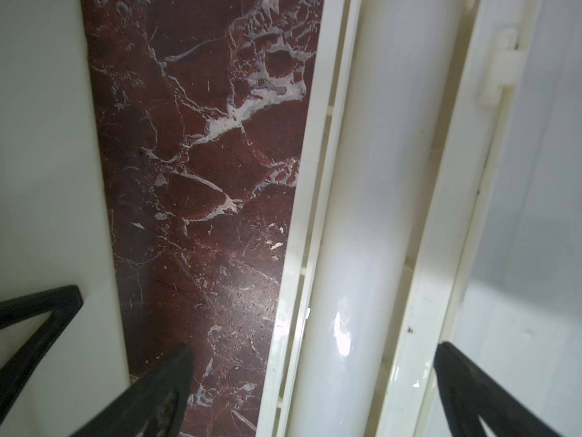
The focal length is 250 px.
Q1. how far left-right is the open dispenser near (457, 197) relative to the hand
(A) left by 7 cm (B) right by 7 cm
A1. B

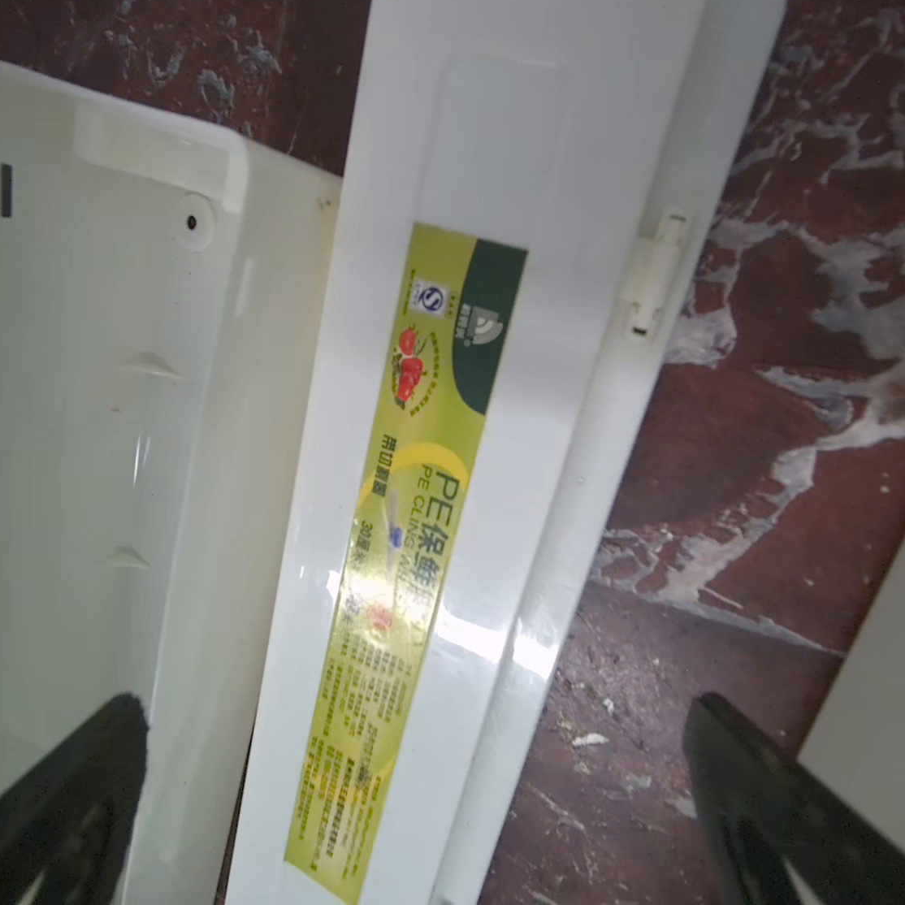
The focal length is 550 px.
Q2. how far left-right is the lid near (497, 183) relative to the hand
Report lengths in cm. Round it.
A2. right by 2 cm

